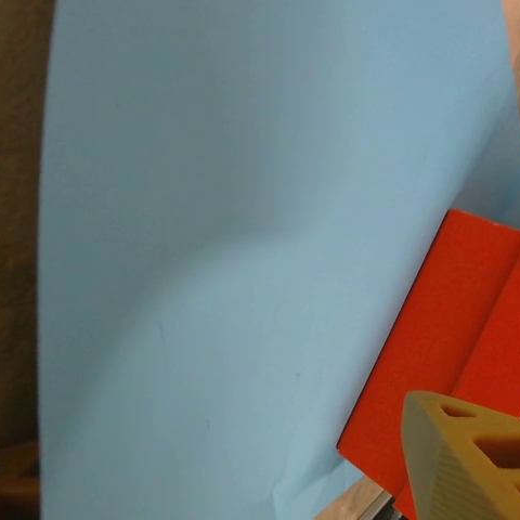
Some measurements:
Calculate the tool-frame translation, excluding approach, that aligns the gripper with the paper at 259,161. Shift 0.007 meters left and 0.050 meters up.
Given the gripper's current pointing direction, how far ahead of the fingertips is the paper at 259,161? 0.022 meters ahead.
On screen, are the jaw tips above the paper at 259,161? No.
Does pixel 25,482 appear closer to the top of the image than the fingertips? No.
